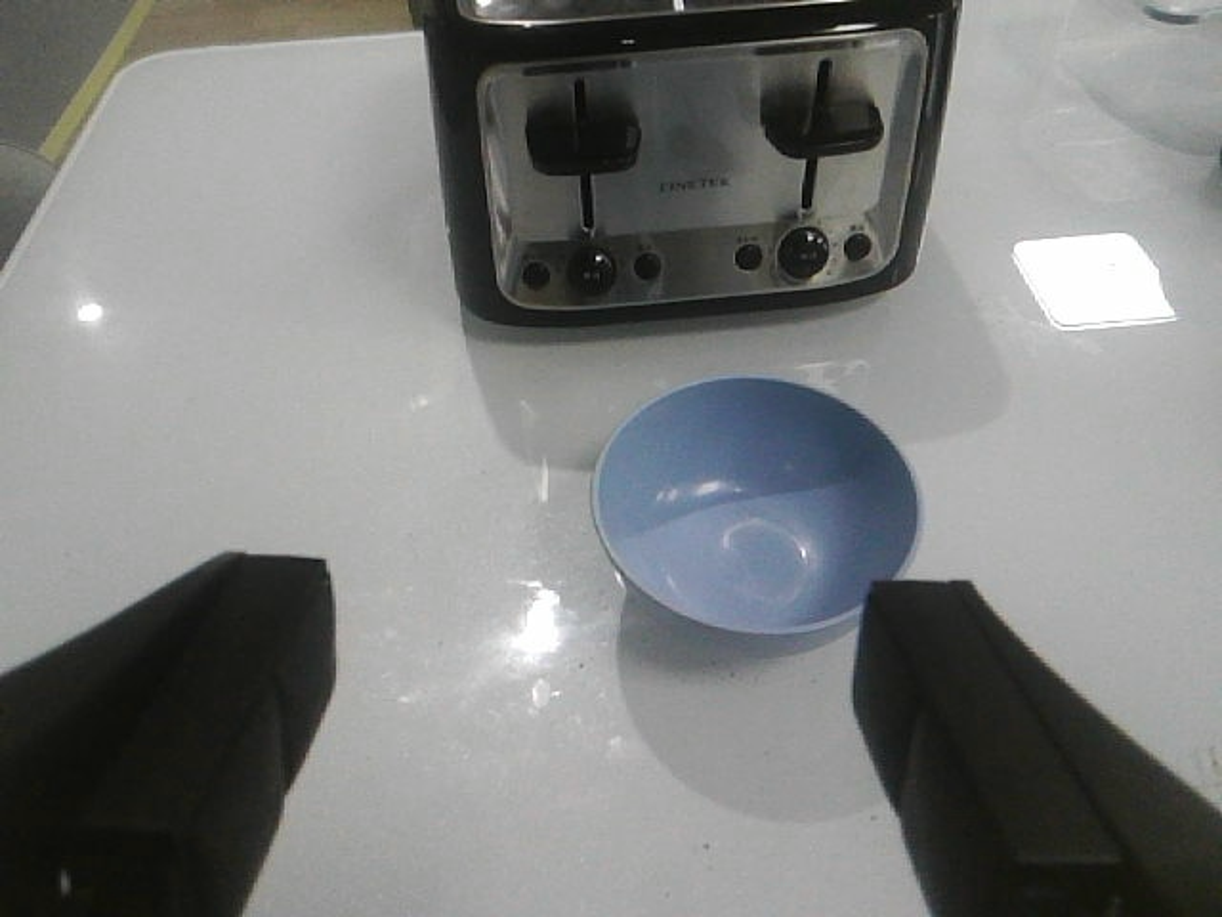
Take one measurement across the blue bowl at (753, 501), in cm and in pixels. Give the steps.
Physical size ≈ 13.0 cm
Edges: (598, 465), (911, 544)
Apparent size = √((911 − 598)² + (544 − 465)²) = 323 px
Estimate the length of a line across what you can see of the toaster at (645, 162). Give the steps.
Physical size ≈ 24.9 cm
Edges: (440, 162), (934, 162)
Apparent size = 934 − 440 = 494 px
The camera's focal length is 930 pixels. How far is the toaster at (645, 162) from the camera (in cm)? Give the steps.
Depth = focal length × physical size / apparent size = 930 × 24.9 / 494 = 46.9 cm
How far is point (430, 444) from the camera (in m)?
0.485
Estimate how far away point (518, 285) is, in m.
0.501
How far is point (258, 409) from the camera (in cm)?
50.8
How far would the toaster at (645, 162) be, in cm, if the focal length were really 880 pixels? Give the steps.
Depth = focal length × physical size / apparent size = 880 × 24.9 / 494 = 44.4 cm
